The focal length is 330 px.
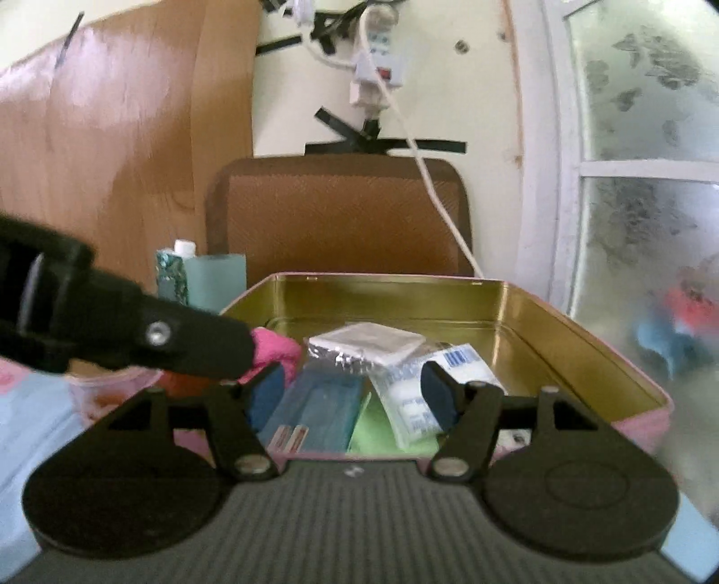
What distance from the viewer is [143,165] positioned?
1.254 ft

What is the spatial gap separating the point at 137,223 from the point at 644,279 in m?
0.670

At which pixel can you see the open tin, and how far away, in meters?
(567, 341), 0.252 meters

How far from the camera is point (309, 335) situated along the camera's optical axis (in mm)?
381

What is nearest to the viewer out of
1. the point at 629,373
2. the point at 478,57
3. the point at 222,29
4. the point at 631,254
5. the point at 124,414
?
the point at 124,414

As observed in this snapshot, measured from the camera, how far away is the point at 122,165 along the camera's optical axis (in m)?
0.377

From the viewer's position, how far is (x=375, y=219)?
1.366 ft

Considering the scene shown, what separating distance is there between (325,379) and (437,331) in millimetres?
212

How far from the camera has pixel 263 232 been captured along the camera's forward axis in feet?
1.349

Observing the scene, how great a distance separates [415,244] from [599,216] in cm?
25.9

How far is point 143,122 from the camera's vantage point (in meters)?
0.361

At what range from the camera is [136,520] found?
34mm

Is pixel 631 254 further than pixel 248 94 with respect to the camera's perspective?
No

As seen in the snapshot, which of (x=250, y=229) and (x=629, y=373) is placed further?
(x=250, y=229)

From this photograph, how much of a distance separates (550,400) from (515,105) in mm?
508

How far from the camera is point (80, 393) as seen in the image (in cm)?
16.8

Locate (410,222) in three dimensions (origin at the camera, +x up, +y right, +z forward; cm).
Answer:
(9.3, 7.0, 42.0)

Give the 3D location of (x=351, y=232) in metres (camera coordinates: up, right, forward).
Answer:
(0.079, -0.006, 0.417)
